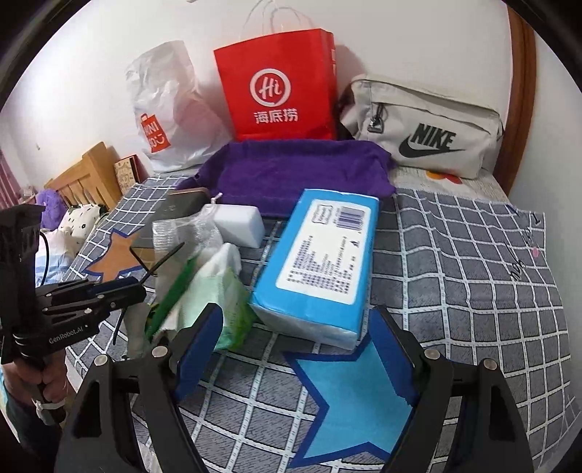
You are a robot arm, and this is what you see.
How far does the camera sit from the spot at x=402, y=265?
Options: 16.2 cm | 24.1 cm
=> 24.1 cm
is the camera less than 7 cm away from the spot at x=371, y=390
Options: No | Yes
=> No
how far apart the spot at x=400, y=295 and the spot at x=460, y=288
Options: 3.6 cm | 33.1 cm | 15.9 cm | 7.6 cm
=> 7.6 cm
